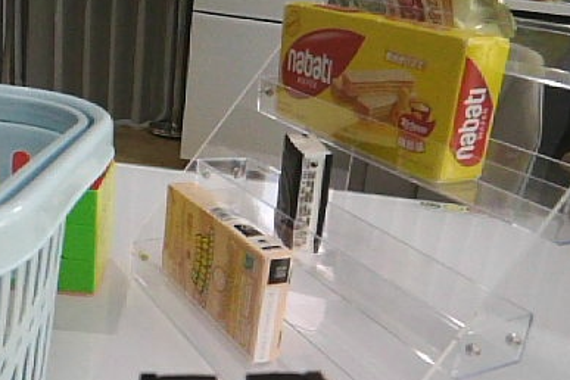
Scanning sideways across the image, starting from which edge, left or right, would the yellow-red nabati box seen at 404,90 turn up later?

Left.

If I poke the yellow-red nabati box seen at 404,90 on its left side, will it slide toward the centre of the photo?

No.

